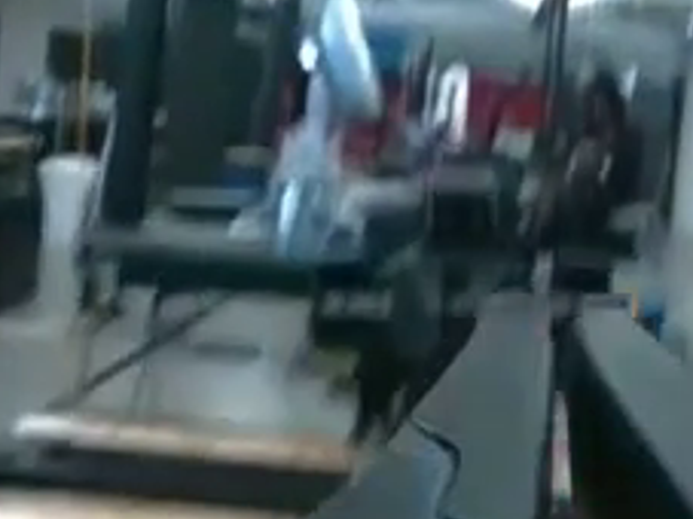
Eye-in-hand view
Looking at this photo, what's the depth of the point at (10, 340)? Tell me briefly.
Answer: 4.71 metres, roughly.
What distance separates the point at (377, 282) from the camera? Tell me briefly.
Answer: Somewhere near 0.64 metres.
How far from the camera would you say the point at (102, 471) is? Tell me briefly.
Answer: Maybe 0.83 metres.
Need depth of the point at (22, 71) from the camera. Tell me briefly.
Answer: It's 5.11 metres away.
